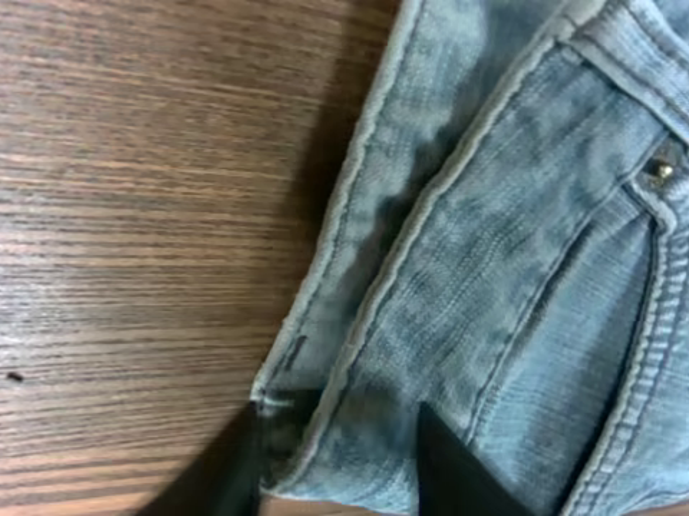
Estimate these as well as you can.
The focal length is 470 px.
### What offset, measured in the gripper's frame, separates the fingertips from the denim at 550,291?
2.1 in right, then 0.6 in up, then 1.2 in forward

